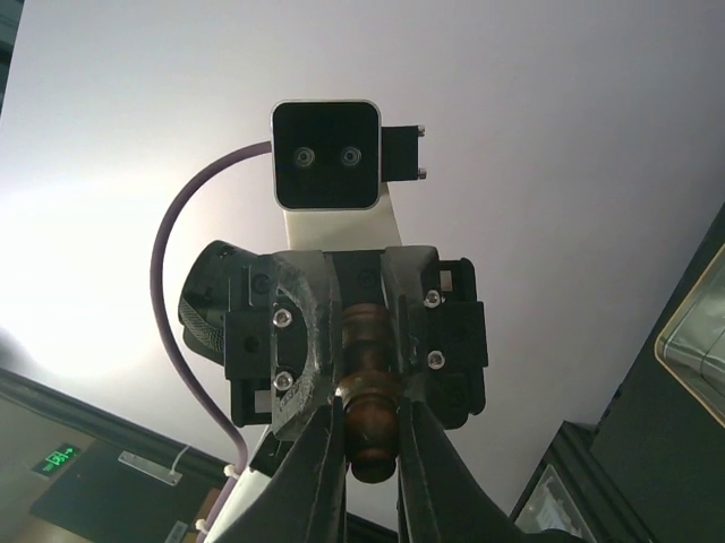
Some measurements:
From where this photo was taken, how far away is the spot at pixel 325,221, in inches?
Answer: 7.1 in
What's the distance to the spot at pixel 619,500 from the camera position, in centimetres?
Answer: 48.7 cm
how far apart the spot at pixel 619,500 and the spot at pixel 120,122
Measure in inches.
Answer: 31.9 in
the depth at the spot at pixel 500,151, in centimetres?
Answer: 59.6 cm
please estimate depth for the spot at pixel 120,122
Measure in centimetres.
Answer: 64.5 cm
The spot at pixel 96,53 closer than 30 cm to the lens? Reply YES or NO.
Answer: NO
